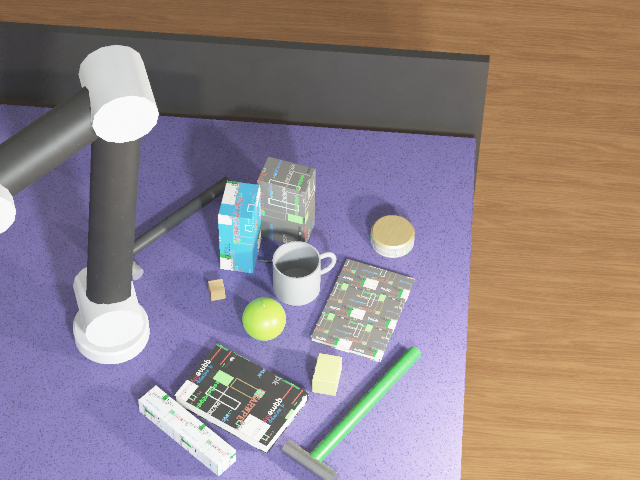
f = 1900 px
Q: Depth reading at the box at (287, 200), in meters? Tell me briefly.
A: It's about 3.58 meters away.
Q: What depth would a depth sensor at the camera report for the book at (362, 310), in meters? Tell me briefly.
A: I'd estimate 3.57 meters.
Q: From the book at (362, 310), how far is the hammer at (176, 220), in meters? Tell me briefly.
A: Around 0.42 meters, point to point.
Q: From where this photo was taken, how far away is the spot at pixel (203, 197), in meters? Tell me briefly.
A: About 3.72 meters from the camera.
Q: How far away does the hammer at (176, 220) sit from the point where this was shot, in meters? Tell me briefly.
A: Somewhere near 3.69 meters.
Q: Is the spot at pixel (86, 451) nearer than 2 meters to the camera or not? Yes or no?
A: no
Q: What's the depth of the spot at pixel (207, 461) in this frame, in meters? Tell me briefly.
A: About 3.35 meters from the camera.
